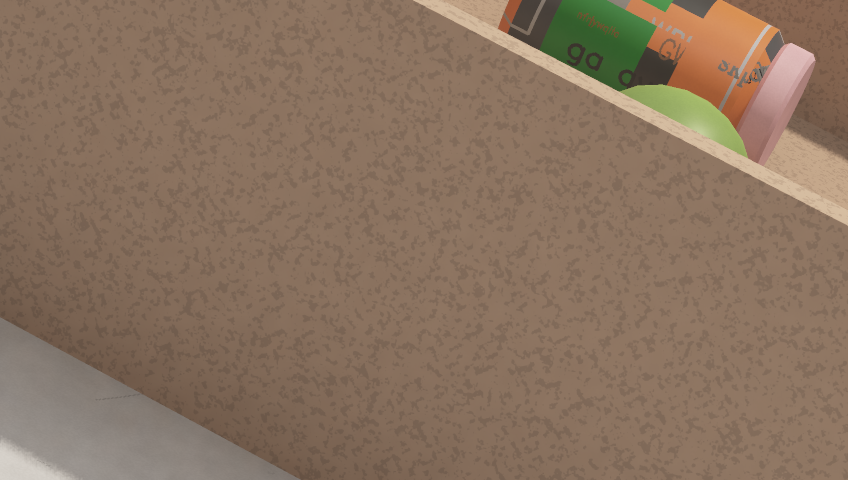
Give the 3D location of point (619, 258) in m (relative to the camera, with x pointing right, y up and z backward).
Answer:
(0.063, -0.006, -1.250)

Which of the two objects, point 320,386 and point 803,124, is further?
point 803,124

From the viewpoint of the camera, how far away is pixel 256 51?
1267mm

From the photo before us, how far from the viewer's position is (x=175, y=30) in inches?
50.11

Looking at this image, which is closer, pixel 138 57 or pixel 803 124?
pixel 138 57

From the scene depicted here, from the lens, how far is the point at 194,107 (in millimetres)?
1279

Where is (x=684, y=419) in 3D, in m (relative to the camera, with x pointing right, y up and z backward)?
(0.085, -0.058, -1.259)

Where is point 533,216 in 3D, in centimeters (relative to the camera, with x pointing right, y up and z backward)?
(3.5, 0.8, -125.4)

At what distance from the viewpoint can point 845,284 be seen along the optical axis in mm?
1230

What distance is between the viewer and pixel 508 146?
125.0cm

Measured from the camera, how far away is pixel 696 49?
1.685 metres

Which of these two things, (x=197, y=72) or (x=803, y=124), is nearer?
(x=197, y=72)

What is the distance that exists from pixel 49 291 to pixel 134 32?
0.098 m

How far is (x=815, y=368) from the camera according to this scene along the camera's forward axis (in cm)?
124.0

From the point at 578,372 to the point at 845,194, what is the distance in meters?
0.524

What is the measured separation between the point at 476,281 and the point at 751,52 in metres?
0.449

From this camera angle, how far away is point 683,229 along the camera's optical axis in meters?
1.240

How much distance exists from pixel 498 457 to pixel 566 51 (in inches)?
17.52

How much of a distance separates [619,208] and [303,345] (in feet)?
0.399

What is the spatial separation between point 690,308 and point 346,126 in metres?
0.127

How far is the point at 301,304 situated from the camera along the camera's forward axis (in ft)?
4.223
